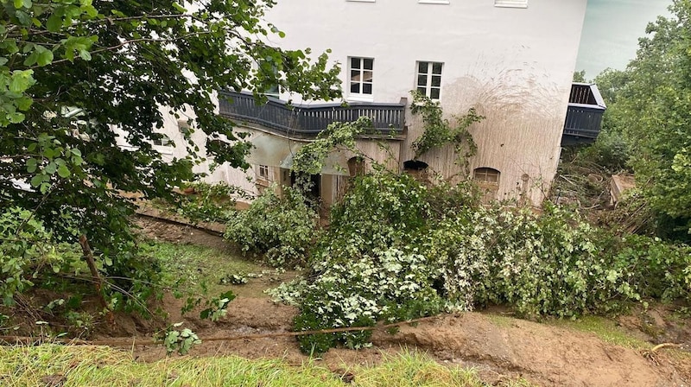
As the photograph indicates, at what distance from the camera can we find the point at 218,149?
17.1 feet

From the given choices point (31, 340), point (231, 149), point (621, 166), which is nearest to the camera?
point (31, 340)

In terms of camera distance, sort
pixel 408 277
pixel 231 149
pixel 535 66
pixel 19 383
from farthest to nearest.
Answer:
pixel 535 66 > pixel 408 277 > pixel 231 149 > pixel 19 383

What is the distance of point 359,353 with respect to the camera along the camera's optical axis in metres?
5.12

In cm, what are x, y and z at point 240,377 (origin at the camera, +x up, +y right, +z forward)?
(-142, -81, 306)

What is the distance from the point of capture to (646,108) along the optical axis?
51.9ft

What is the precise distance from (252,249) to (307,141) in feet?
12.6

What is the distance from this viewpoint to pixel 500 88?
12148 mm

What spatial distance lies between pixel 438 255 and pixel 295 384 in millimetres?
4519

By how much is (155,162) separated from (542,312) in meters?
6.44

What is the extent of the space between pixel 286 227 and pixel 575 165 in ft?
46.9

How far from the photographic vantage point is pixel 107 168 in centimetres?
429

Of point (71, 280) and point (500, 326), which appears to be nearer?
point (71, 280)

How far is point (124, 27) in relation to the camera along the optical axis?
3.37 metres

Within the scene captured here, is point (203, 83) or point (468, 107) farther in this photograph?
point (468, 107)

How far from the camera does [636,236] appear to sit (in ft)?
23.6

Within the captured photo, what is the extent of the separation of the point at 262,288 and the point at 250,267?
5.89 feet

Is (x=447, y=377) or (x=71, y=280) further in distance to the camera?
(x=71, y=280)

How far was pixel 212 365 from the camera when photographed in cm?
316

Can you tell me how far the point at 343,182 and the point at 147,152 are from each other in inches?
348

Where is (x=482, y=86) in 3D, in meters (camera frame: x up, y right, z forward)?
(3.29, 4.22, 12.25)

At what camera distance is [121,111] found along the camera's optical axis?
15.3 ft

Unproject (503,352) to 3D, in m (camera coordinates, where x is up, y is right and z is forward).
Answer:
(-2.05, 2.05, 5.12)
